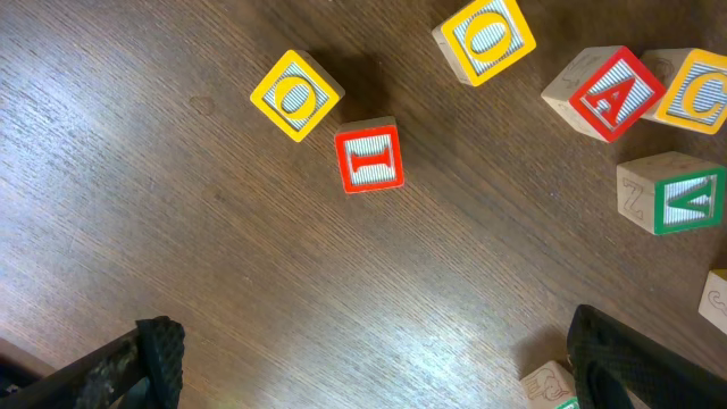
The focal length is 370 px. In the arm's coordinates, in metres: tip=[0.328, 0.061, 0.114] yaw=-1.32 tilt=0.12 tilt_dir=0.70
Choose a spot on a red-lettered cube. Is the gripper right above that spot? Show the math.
Red-lettered cube: at (367, 138)
Going straight down, the gripper lands at: (374, 190)
Offset right in the image: about -0.003 m
Offset up in the image: about 0.036 m
Image right, in the arm's axes = (cos(yaw), sin(yaw)) = (cos(-1.32), sin(-1.32)) = (0.248, -0.969)
Image up, in the arm's axes = (-sin(yaw), cos(yaw)) = (0.969, 0.248)
Move = offset right * image right + offset up * image up = -0.003 * (0.248, -0.969) + 0.036 * (0.969, 0.248) = (0.034, 0.012) m
New position = tip + move = (0.328, 0.061) + (0.034, 0.012) = (0.362, 0.073) m
Length of the move = sqrt(0.034^2 + 0.012^2) = 0.036 m
Lined up (within 0.02 m)? 0.036 >= 0.02, so no
